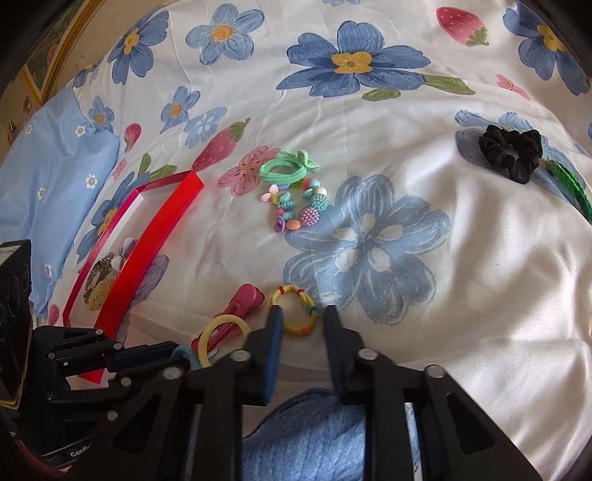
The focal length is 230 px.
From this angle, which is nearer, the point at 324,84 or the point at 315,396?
the point at 315,396

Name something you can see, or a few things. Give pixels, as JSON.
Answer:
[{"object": "yellow multicoloured elastic ring", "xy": [293, 310]}]

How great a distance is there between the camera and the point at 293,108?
0.28 metres

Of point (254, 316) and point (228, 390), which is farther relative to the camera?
point (254, 316)

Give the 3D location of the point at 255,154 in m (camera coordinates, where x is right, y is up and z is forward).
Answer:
(-0.054, 0.117, 0.250)

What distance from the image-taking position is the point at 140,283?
204 mm

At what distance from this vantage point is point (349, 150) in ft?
0.62

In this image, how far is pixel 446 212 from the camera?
126 millimetres

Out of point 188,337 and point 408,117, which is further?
point 408,117

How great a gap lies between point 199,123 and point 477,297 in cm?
51.5

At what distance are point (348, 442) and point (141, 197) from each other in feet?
1.55

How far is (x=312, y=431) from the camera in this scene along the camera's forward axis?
0.227 ft

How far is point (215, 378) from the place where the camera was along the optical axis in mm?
66

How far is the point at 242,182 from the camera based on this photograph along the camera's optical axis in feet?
0.75

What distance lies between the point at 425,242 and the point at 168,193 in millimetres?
344

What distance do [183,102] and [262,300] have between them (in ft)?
1.84

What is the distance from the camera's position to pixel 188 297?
0.540 ft

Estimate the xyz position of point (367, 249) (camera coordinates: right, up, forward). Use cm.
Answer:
(4.1, 0.2, 13.5)
